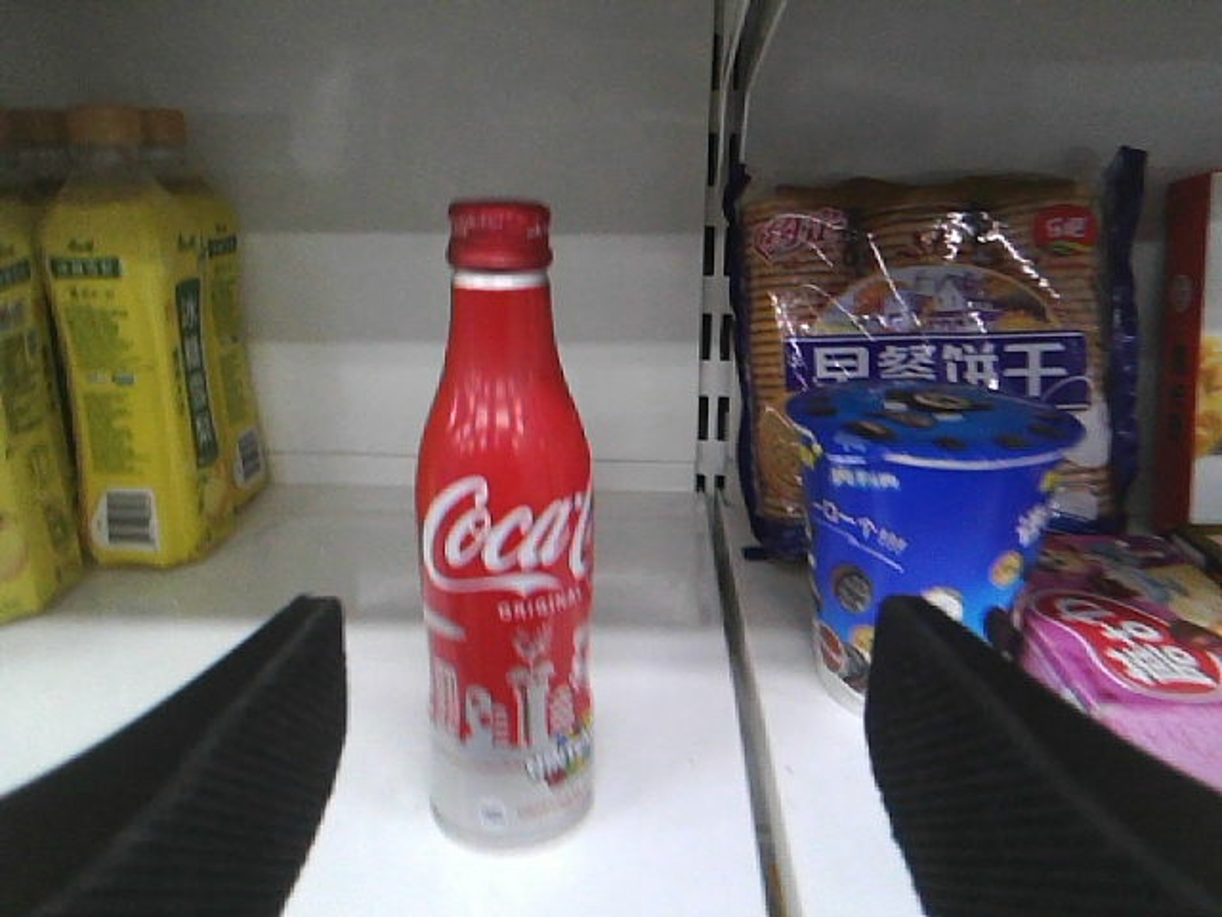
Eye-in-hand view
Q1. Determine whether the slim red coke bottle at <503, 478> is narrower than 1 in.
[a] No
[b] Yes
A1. a

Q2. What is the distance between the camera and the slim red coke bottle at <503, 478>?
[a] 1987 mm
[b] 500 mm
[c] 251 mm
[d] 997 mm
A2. c

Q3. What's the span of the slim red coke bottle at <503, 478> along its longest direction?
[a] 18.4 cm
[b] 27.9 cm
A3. a

